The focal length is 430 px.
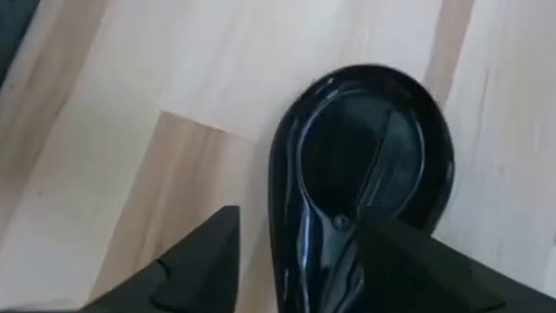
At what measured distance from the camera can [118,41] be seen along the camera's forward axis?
0.471 ft

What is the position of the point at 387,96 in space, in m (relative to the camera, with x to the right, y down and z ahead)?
(0.032, -0.018, 0.127)

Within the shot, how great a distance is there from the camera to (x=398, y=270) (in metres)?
0.084

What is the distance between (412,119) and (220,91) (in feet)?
0.200

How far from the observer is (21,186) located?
136 millimetres

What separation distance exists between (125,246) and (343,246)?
0.224 feet

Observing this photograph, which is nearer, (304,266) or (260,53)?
(304,266)

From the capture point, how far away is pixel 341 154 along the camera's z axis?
0.403ft

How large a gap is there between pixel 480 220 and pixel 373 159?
43 millimetres

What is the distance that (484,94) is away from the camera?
0.143m

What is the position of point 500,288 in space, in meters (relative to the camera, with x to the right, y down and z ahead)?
(0.034, 0.020, 0.067)

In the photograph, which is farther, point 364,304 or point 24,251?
point 24,251

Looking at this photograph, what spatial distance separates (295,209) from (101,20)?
0.093 m

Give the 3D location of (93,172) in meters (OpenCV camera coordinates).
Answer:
(-0.060, 0.005, 0.137)

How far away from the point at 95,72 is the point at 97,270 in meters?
0.064

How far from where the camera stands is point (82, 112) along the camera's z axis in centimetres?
14.0

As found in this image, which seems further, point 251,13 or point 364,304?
point 251,13

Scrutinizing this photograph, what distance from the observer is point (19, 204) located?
0.135 m

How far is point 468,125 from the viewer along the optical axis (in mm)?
141

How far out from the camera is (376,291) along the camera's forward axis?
0.313 feet

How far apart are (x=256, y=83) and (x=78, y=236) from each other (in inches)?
2.97
